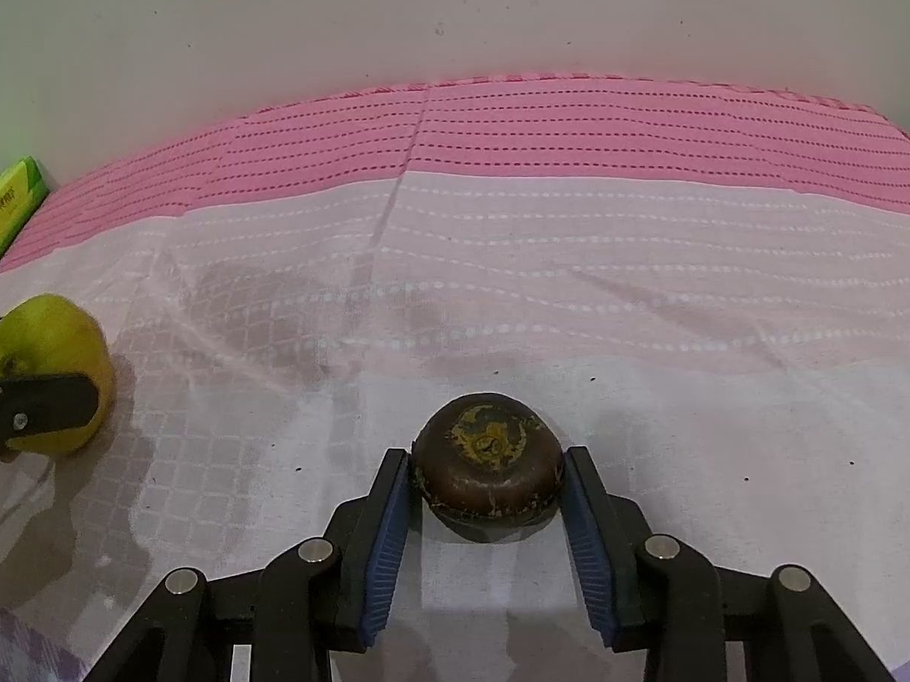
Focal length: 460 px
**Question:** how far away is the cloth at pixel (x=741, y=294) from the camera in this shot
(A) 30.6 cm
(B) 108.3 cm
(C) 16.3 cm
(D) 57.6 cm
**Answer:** (C) 16.3 cm

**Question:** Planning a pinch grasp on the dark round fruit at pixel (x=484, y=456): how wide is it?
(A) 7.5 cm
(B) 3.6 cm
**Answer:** (B) 3.6 cm

